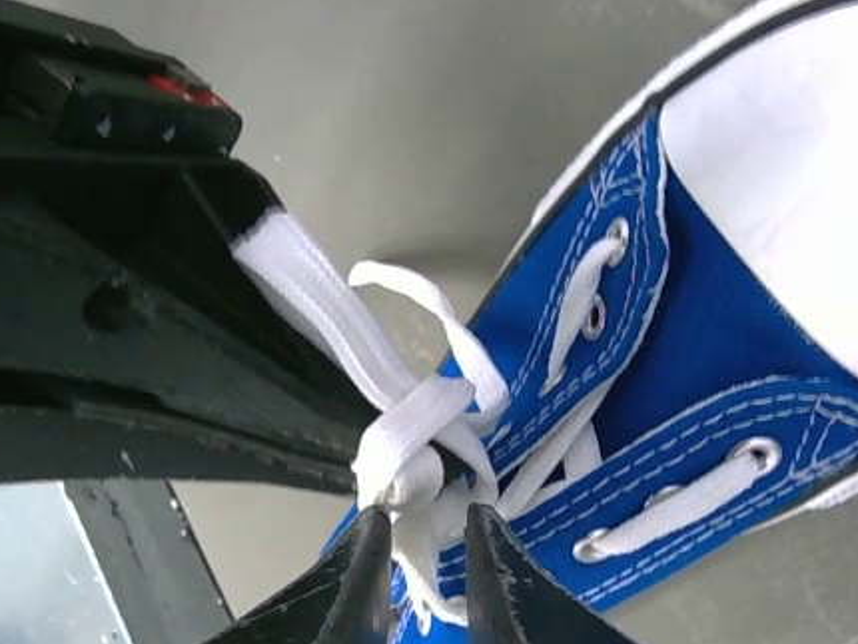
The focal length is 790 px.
sideways move needed to align with the shoe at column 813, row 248?
A) left: 6.3 centimetres
B) right: 6.3 centimetres
B

How far ahead, along the approach direction, is the shoe from the gripper fingers?
2.2 centimetres

